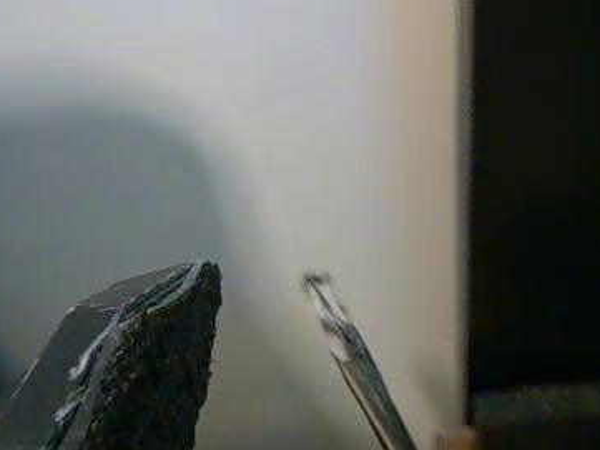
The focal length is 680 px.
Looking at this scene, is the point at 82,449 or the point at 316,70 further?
the point at 316,70

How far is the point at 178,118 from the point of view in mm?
499

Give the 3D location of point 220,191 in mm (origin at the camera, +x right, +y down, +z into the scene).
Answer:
(-61, -26, 541)

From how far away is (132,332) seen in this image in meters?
0.080

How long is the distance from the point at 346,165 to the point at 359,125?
0.038 meters

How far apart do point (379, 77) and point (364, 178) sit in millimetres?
90

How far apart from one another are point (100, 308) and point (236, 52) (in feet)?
1.308

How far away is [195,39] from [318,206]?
0.544 ft

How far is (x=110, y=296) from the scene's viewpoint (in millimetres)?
93

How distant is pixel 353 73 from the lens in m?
0.471

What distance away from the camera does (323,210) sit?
552mm

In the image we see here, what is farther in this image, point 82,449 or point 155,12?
point 155,12

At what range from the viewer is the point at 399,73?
46.8cm

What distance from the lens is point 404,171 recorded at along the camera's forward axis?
20.60 inches

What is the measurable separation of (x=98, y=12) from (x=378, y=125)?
203mm

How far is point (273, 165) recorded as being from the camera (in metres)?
0.525

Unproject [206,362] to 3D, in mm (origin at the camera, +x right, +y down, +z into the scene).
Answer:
(-15, 22, 111)

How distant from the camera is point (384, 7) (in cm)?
43.8

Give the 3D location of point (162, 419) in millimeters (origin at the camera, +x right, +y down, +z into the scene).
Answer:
(-17, 24, 86)

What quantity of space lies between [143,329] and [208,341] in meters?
0.032
